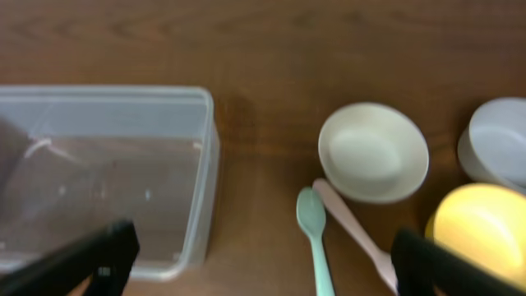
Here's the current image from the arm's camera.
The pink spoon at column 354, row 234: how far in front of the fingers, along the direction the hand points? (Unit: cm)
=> Around 16.2 cm
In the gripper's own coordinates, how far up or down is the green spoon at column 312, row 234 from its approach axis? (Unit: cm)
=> Down: 14.5 cm
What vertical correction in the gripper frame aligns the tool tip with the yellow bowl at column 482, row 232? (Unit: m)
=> Down: 0.135 m
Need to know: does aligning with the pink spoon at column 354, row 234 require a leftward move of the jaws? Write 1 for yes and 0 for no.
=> 0
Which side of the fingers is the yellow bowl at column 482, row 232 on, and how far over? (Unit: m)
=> Right: 0.243 m
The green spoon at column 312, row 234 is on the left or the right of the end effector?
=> Right
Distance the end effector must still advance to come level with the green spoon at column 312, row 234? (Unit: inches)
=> Around 6.4 in
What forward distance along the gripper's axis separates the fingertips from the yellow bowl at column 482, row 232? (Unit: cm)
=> Around 15.6 cm
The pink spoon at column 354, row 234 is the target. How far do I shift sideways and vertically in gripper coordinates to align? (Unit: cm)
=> Right: 10.6 cm; down: 14.4 cm
